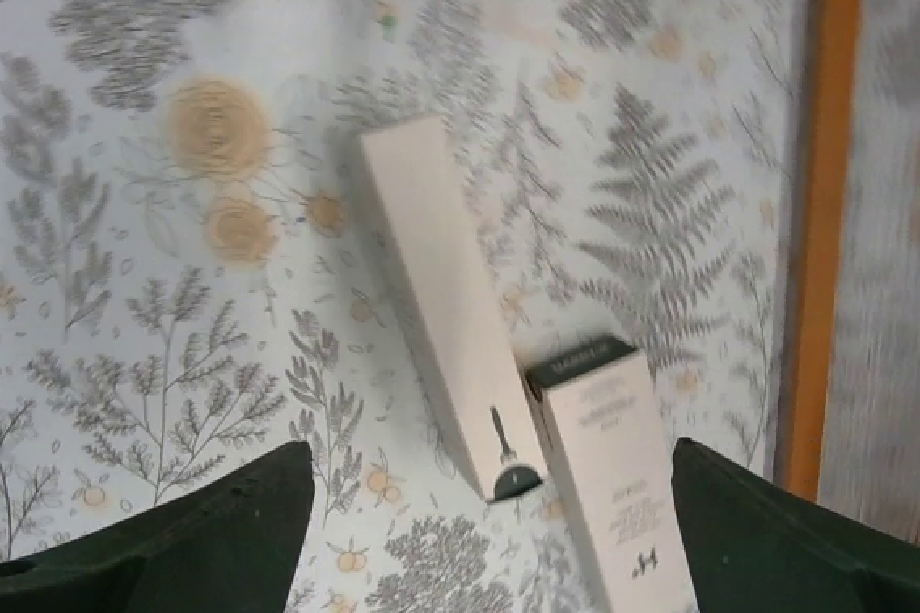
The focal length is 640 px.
Operator: Lateral offset direction of the box near 442,293 relative to the TCP: left or right?
Robot: Left
Operator: Say the depth of the box near 442,293.
Robot: 10.2 inches
